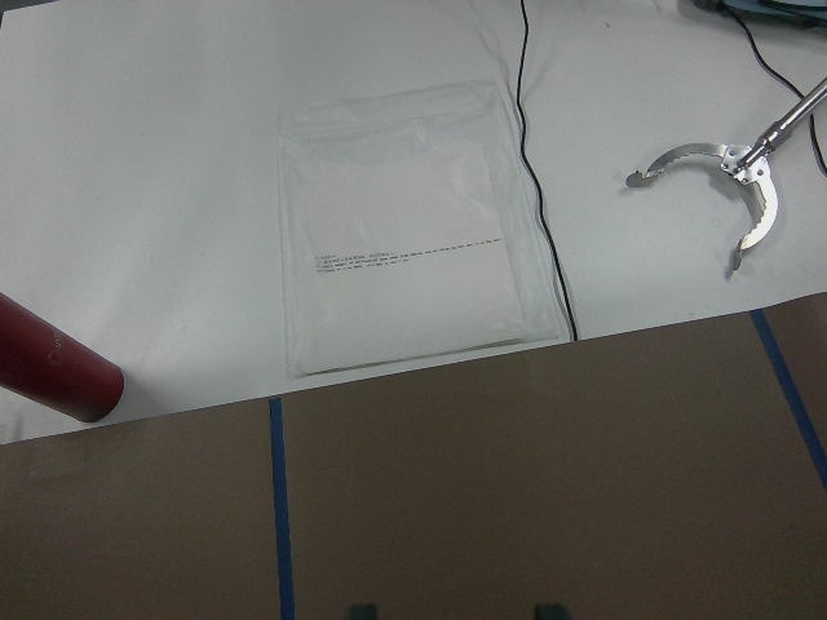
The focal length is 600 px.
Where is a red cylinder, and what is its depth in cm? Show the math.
Pixel: (51, 373)
Edge pixels: (27, 398), (67, 335)
Apparent size = sqrt((67 - 27)**2 + (398 - 335)**2) = 75 px
True size ~ 6.3 cm
Depth = focal length * true size / apparent size = 600 * 6.3 / 75 = 50.4 cm
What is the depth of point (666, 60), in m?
0.74
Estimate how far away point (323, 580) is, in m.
0.43
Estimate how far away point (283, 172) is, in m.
0.71
